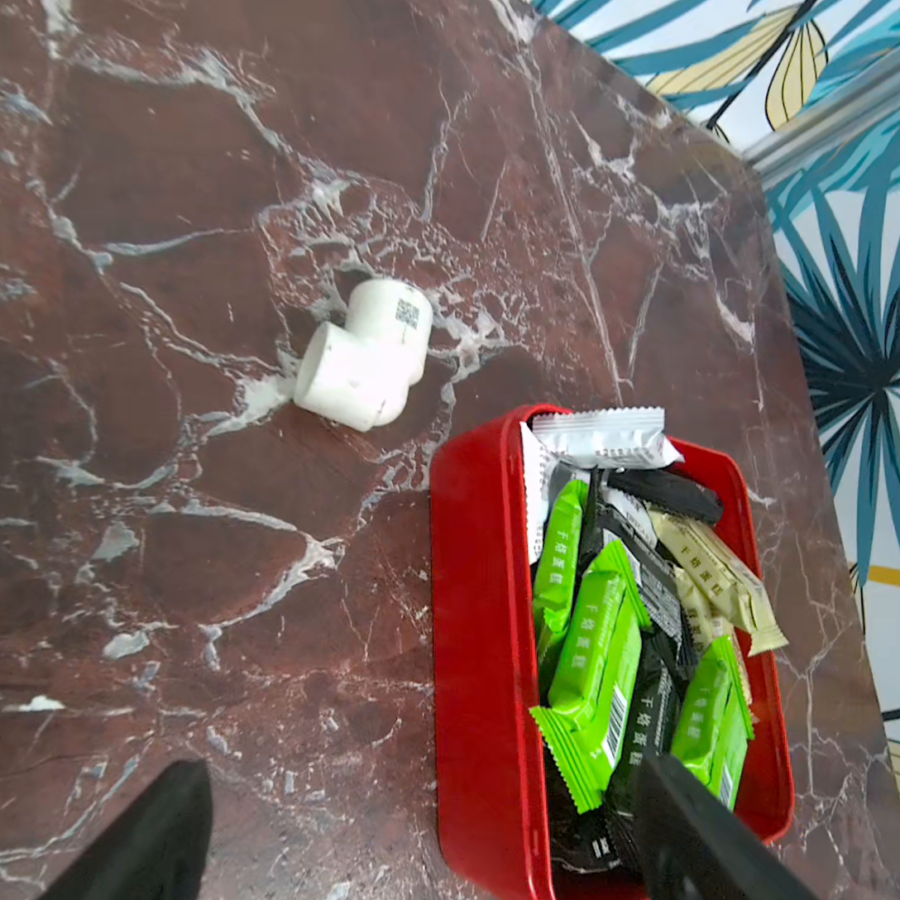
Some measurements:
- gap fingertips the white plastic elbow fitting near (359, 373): 150 millimeters
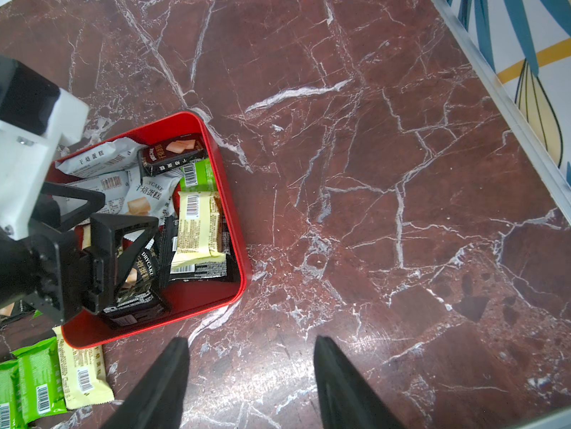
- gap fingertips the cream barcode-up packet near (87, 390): 288 millimeters
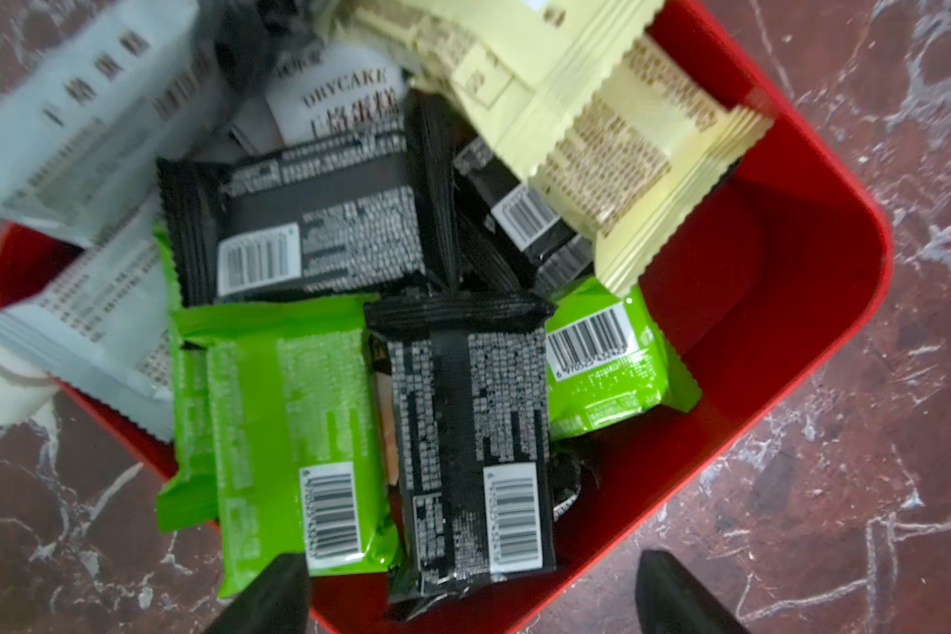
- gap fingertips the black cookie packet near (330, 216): 91 millimeters
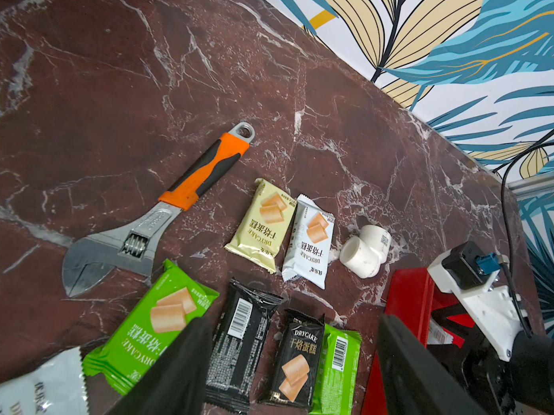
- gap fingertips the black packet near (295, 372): 181 millimeters
